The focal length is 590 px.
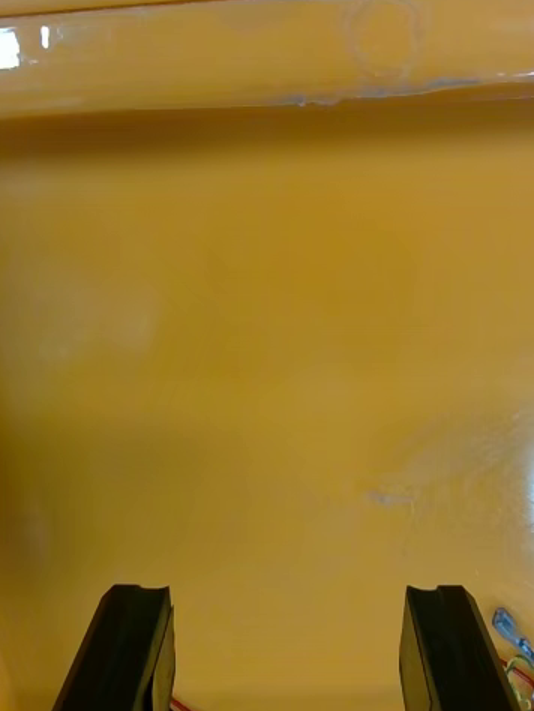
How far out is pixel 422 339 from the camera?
0.180 meters

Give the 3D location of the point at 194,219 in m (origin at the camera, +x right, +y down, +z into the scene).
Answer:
(-0.021, -0.039, 0.170)

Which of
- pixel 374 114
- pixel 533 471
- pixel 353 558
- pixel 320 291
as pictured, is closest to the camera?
pixel 374 114

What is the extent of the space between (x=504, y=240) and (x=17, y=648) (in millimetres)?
244

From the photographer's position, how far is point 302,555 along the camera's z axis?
220mm

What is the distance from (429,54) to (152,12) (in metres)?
0.045

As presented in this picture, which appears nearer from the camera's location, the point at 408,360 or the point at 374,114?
the point at 374,114

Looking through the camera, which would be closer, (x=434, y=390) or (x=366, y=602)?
(x=434, y=390)

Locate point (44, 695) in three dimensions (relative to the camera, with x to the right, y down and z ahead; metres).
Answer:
(-0.094, 0.144, 0.263)

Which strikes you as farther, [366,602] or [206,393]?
[366,602]

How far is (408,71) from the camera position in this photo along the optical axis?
93 millimetres

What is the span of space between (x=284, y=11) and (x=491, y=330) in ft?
0.392

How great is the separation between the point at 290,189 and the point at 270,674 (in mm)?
194

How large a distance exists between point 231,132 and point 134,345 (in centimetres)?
7.3

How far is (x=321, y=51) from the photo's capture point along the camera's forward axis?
0.092 meters

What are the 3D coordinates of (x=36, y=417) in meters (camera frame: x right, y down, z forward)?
(-0.077, 0.021, 0.203)

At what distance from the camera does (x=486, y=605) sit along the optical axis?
22.4cm

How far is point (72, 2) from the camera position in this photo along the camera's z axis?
0.297 ft

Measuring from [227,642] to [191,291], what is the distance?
146mm

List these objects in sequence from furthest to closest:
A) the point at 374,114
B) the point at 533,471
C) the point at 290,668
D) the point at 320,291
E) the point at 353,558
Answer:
the point at 290,668
the point at 353,558
the point at 533,471
the point at 320,291
the point at 374,114

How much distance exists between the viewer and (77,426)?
203mm

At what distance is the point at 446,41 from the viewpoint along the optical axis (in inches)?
3.52

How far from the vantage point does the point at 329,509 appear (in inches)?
8.28
